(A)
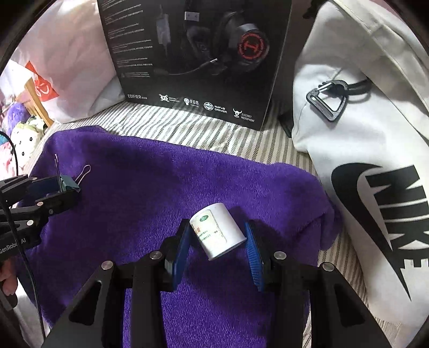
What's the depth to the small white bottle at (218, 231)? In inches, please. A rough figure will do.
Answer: 4 inches
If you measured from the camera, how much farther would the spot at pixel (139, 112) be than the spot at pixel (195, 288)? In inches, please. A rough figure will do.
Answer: 4 inches
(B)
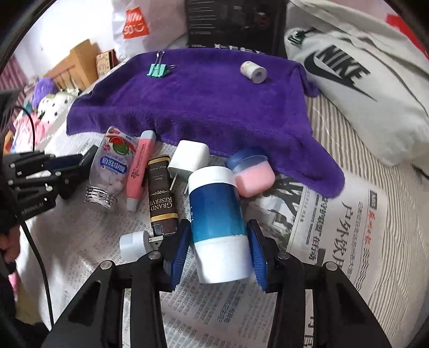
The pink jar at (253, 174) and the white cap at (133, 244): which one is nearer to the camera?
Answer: the white cap
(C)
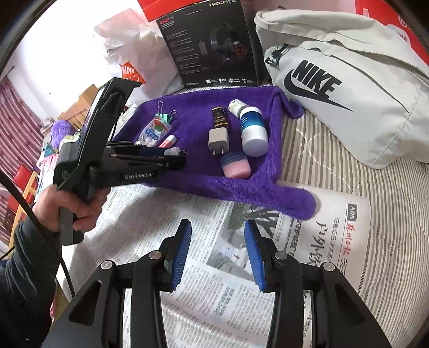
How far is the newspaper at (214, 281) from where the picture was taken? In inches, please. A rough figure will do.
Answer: 6 inches
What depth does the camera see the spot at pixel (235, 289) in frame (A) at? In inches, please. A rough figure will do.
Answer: 4 inches
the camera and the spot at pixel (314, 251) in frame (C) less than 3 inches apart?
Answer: no
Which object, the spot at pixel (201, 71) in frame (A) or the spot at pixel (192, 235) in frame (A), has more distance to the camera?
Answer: the spot at pixel (201, 71) in frame (A)
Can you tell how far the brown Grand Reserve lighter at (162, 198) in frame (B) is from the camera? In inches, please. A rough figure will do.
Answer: 5 inches
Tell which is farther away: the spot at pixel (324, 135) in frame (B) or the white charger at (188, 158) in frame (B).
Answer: the spot at pixel (324, 135) in frame (B)
